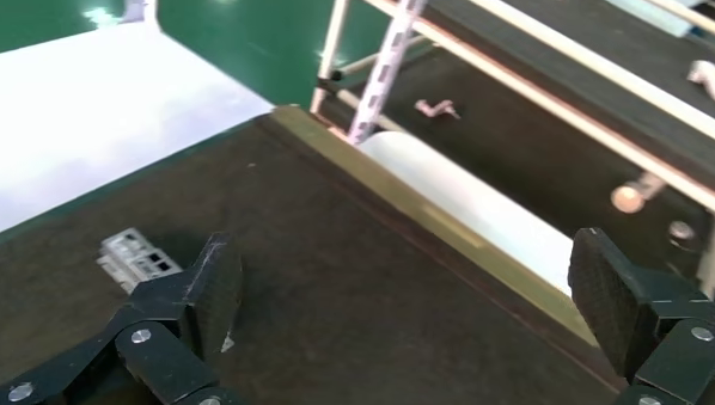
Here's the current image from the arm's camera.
What depth would a depth sensor at the camera report for point (44,353)?
(A) 0.375 meters (B) 0.112 meters (C) 0.251 meters (D) 0.167 meters
=> A
Kindly provide the distance between the container at (138,259) and point (337,202).
(A) 0.109 meters (B) 0.205 meters
=> B
Estimate the camera's range to point (497,99).
(A) 0.558 meters (B) 2.813 meters (C) 0.957 meters (D) 1.641 meters
=> D
